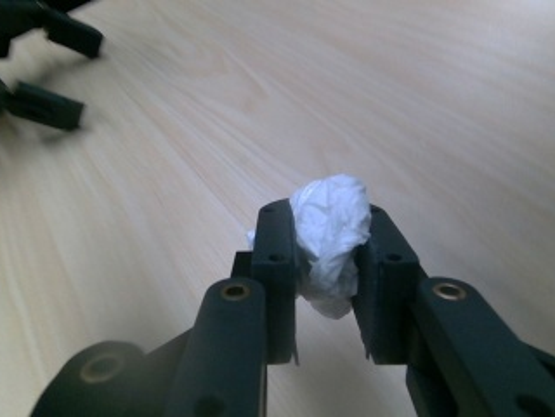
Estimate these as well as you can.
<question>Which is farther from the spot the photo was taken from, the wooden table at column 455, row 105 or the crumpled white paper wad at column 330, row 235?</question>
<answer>The wooden table.</answer>
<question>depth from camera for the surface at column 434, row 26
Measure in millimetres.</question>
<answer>257 millimetres.</answer>
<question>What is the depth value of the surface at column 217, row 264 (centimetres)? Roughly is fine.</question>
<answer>18 centimetres.</answer>
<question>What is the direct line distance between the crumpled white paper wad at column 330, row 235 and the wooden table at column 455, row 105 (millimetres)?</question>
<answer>160 millimetres.</answer>
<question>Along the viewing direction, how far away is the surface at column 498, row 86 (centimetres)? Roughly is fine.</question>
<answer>21 centimetres.</answer>
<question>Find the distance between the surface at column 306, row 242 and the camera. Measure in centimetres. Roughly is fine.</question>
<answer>9 centimetres.</answer>
